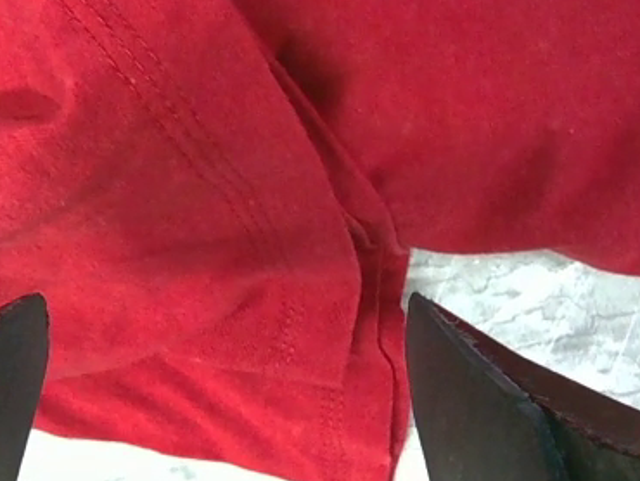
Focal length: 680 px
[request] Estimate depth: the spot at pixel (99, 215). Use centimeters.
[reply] about 14.6 cm
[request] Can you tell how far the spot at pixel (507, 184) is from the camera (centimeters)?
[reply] about 17.9 cm
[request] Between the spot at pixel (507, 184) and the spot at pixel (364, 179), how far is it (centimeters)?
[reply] about 3.8 cm
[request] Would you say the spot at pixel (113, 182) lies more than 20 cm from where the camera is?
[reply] nope
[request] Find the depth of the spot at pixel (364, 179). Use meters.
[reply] about 0.168 m
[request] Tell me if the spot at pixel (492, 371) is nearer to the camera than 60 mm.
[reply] nope
